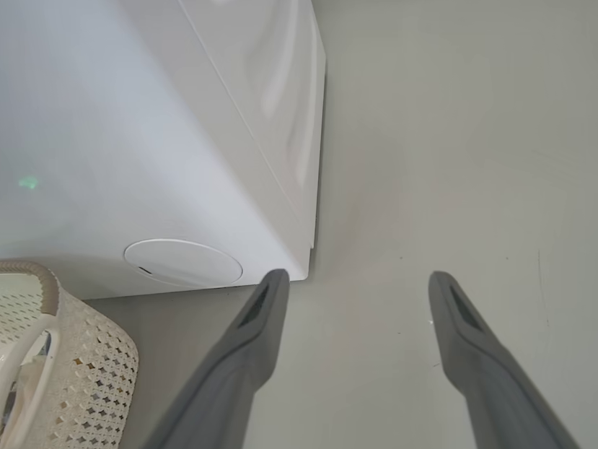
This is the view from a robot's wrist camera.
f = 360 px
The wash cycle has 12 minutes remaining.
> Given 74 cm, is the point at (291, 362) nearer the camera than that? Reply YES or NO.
YES
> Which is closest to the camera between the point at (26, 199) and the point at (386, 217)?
point at (26, 199)
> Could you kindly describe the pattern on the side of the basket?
It has a woven-style lattice pattern with rows of small holes.
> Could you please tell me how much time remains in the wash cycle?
12 minutes
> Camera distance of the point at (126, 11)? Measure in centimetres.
15.8
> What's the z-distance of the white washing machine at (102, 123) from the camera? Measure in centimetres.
20.5
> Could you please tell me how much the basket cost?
The photo can't show what the basket cost, so I can't tell.
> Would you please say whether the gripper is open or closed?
The gripper is open, with a wide gap between its two fingers.
